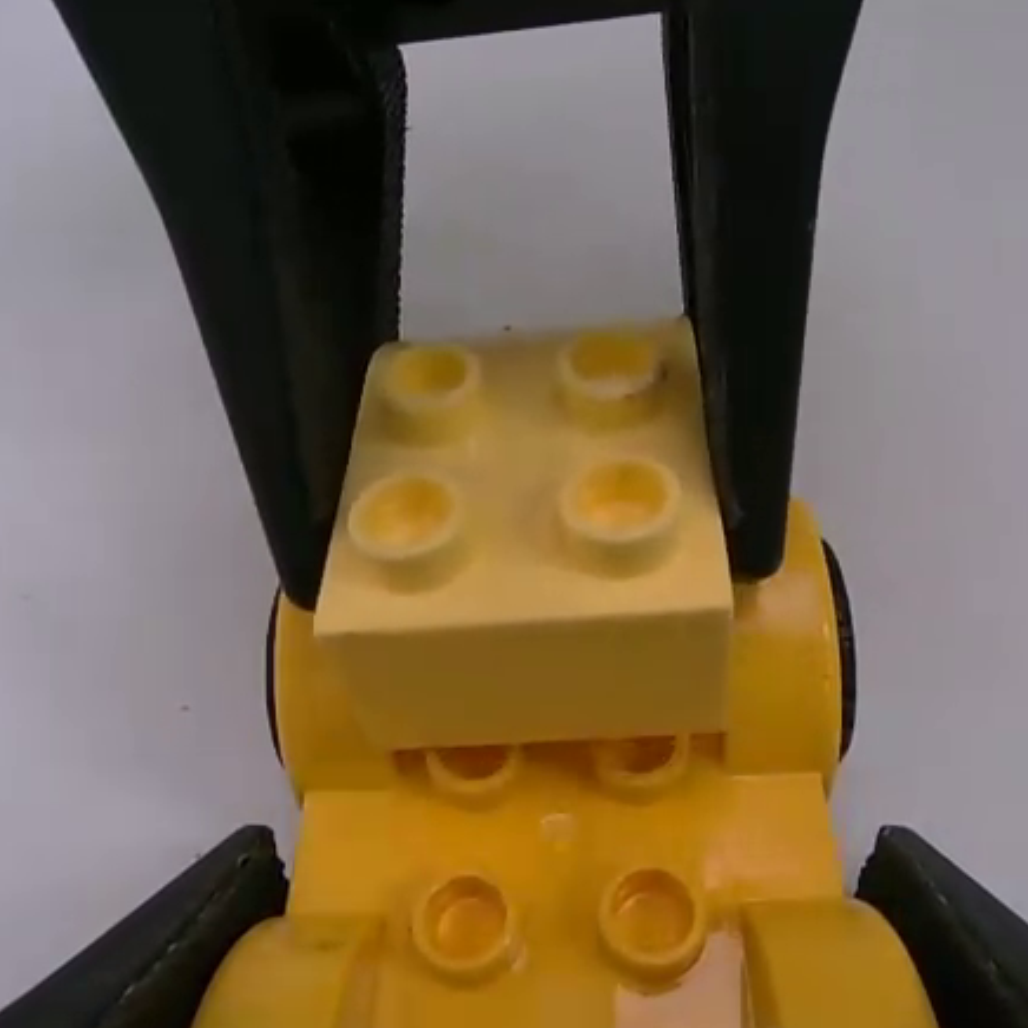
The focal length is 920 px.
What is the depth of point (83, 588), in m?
0.139
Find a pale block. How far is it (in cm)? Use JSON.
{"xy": [526, 663], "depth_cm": 7.7}
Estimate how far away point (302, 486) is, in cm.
7.9
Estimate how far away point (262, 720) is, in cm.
12.2
